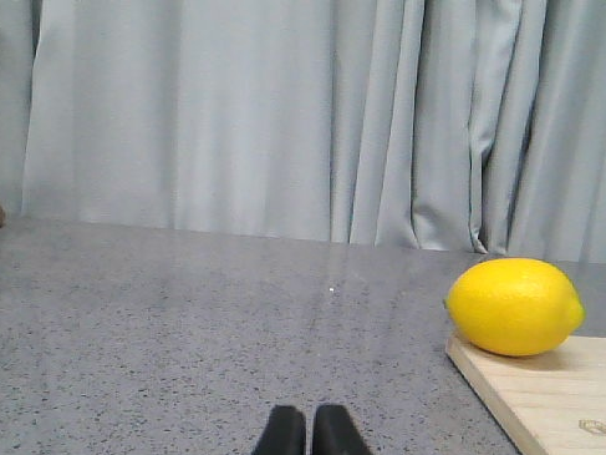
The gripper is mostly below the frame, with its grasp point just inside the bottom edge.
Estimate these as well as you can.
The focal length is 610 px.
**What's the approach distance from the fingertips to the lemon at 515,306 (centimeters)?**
26.4

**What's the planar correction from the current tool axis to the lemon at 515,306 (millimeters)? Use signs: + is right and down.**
[136, 86]

